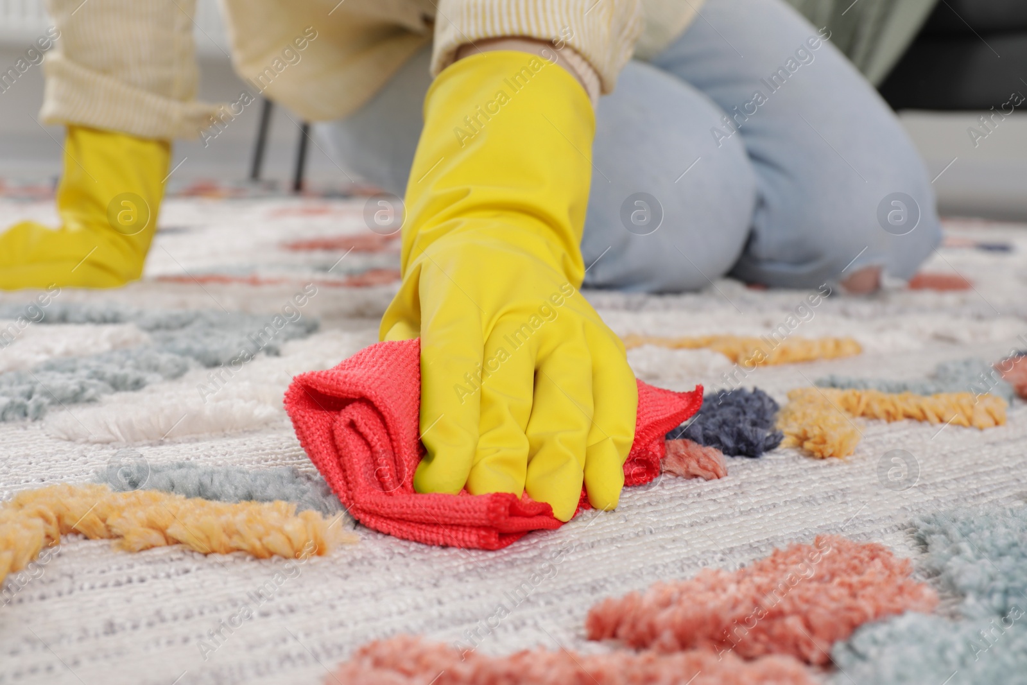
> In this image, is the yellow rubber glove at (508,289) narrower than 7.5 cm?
nope
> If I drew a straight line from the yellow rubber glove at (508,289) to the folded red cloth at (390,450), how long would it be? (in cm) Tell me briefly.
Straight line: 11.4 cm.
